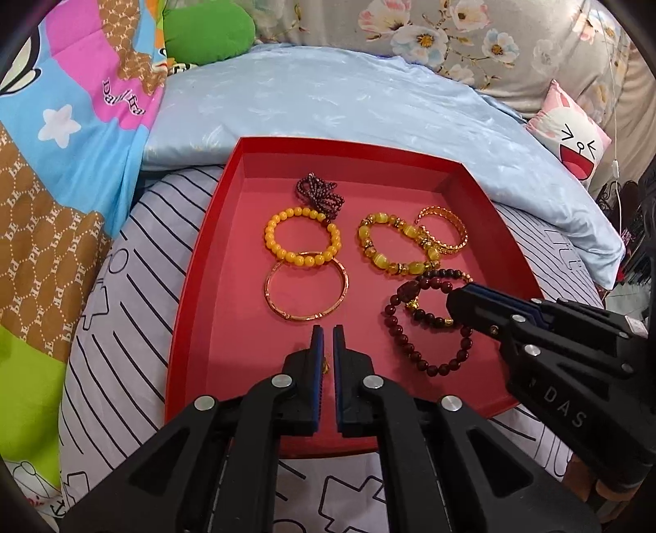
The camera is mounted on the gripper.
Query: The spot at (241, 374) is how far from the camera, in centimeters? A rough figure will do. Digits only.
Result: 14
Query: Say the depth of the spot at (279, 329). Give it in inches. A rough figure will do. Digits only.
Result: 6
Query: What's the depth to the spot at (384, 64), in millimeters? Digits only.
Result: 626
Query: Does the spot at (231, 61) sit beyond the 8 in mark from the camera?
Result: yes
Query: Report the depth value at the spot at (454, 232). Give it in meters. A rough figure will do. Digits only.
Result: 0.24
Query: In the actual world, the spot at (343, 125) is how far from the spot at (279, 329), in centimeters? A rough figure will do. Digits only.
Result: 25
